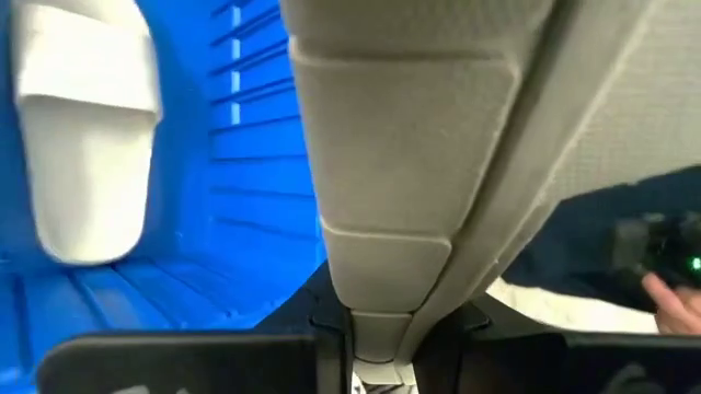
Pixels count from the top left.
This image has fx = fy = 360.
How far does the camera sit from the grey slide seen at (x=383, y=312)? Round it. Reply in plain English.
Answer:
It's about 7 cm away.
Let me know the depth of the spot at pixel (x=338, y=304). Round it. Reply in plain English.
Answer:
7 cm or so.
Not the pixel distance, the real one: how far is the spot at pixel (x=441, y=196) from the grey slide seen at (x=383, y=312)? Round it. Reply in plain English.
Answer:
The distance is about 3 cm.
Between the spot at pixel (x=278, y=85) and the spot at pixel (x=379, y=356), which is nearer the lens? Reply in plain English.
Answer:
That's the spot at pixel (x=379, y=356).
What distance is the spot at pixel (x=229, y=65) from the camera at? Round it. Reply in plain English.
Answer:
I'd estimate 35 cm.
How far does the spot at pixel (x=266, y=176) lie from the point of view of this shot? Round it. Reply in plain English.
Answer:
Somewhere near 32 cm.
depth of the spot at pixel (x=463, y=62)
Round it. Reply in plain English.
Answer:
About 4 cm from the camera.
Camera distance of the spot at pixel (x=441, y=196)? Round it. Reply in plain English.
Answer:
It's roughly 5 cm from the lens.
